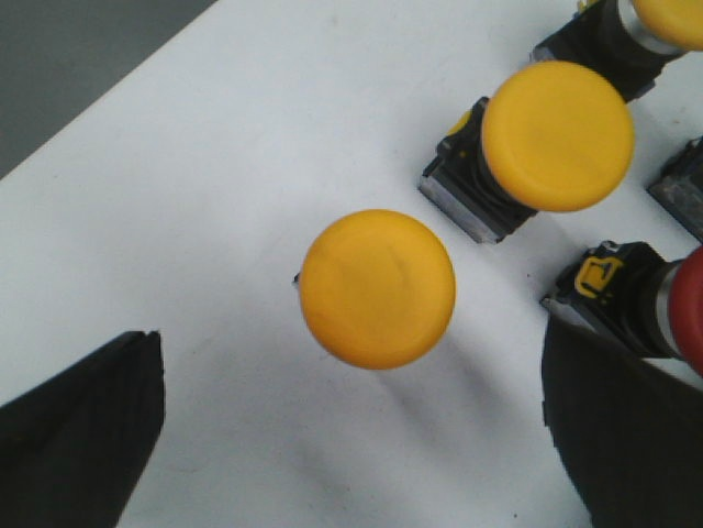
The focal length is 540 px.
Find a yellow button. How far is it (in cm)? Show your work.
Location: (379, 288)
Endpoints: (321, 233), (434, 345)
Span in the image = √((434 − 321)² + (345 − 233)²) = 159 px
Actual span ≈ 3.8 cm
Depth = focal length × actual span / span in the image = 540 × 3.8 / 159 = 12.9 cm
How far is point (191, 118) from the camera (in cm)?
20.3
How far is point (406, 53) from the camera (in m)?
0.21
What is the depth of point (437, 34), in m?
0.21
